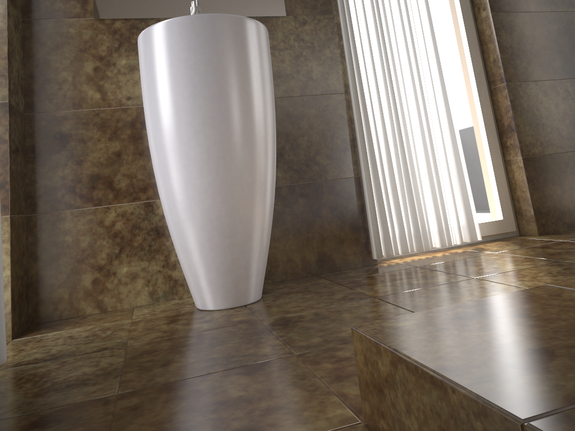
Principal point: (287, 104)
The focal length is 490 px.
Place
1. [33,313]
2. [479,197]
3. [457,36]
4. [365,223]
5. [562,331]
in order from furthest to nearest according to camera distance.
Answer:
[479,197] → [457,36] → [365,223] → [33,313] → [562,331]

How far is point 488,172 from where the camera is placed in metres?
2.48

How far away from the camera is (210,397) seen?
0.80 metres

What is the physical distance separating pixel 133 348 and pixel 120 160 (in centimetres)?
77

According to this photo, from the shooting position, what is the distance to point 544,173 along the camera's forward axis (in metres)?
2.26

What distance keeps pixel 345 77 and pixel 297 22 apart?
0.31 meters

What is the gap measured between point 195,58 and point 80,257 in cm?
82

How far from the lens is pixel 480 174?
4671 mm

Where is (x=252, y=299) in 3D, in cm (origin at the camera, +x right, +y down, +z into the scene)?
(-11, 61, 150)

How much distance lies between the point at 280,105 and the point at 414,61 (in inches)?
25.5

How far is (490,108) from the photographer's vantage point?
7.81ft

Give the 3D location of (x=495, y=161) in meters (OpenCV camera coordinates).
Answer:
(1.00, 0.27, 2.32)

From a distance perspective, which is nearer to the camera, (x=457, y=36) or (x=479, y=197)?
(x=457, y=36)

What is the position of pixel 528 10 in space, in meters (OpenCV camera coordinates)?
(1.21, -0.47, 2.44)

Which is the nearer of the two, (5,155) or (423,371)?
(423,371)

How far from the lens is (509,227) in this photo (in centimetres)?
227

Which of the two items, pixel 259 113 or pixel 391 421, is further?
pixel 259 113

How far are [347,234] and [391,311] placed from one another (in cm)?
75

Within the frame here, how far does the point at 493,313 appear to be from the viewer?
2.12ft

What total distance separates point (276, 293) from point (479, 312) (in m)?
1.06

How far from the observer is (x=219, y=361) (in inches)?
38.8

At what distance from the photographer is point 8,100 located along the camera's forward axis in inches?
60.7

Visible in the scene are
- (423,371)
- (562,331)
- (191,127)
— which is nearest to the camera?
(423,371)
